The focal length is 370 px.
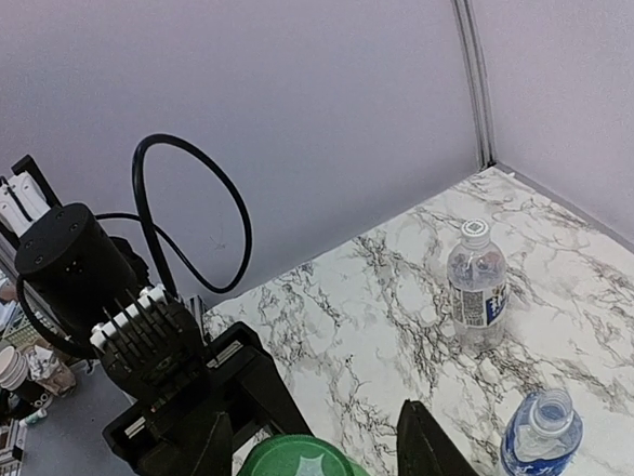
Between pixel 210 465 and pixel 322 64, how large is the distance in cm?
64.7

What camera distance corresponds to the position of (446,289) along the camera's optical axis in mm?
563

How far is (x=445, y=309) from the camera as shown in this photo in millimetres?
534

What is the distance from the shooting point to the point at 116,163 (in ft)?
1.860

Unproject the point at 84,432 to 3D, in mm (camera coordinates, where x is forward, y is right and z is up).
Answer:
(541, -432, -366)

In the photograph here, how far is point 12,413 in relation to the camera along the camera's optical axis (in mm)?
583

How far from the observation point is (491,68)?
0.666 meters

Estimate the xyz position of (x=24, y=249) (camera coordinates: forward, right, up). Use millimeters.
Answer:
(171, -170, -7)

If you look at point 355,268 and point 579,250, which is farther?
point 355,268

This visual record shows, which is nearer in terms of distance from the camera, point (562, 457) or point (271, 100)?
point (562, 457)

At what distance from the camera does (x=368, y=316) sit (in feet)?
1.891

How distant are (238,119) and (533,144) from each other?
57.4 cm

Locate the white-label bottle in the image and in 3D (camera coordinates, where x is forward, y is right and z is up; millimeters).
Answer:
(476, 280), at (378, 173, -46)

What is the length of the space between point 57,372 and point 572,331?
911mm

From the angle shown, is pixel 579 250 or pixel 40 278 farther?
pixel 579 250

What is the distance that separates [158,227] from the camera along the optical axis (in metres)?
0.648

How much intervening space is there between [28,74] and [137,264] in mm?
470

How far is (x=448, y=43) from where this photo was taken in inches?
26.27
